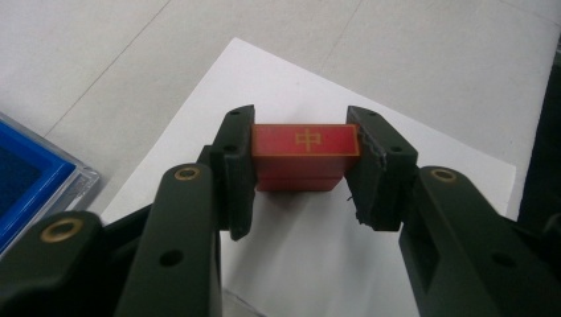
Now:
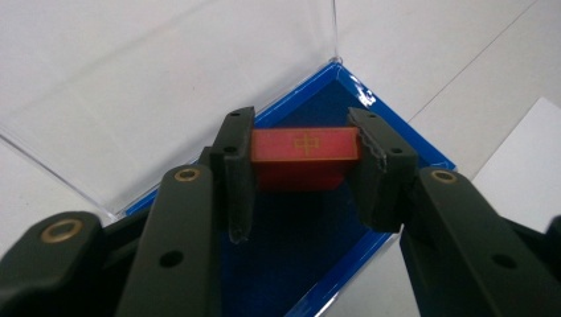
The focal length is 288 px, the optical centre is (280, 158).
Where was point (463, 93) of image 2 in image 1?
[140, 59]
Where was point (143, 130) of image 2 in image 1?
out of view
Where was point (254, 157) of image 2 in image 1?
on the gripper
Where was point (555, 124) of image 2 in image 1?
[248, 67]
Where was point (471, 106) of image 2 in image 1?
[148, 73]
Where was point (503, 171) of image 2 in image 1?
[181, 142]
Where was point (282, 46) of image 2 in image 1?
out of view
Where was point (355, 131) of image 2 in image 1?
on the gripper
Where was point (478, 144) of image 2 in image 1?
[152, 118]
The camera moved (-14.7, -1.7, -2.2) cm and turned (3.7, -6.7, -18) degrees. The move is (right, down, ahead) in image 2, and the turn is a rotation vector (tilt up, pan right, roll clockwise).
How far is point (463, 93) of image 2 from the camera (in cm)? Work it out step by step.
In image 1: (140, 59)
Lens distortion: small
Corrected for the turn = (140, 59) rotated by (-3.7, 6.7, 18) degrees = (213, 52)
Shift in x = 213 - 463 = -250 px
Pixels from centre = 213 - 280 = -67 px
Depth = (focal length · move right - pixels from centre · move ahead) / shift = (288 · (-14.7) - (-67) · (-2.2)) / (-250) = (-4233.6 - 147.4) / (-250) = -4381 / (-250) = 17.5 cm
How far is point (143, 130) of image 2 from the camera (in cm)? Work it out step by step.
In image 1: out of view, so can't triangulate
Depth by eye ≈ 15.3 cm
